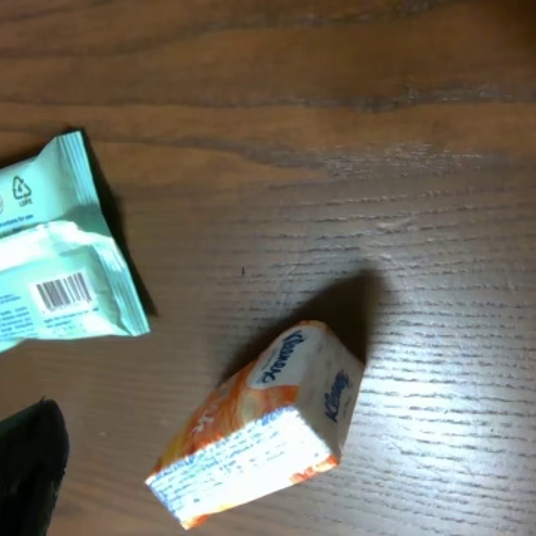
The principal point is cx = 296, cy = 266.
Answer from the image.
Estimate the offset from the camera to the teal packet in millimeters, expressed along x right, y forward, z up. (-122, 204, 0)
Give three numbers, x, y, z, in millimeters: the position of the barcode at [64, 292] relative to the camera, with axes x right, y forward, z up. (-97, 202, -11)
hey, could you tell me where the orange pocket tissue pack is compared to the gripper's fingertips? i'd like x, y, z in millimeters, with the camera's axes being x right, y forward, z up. (-10, 47, -15)
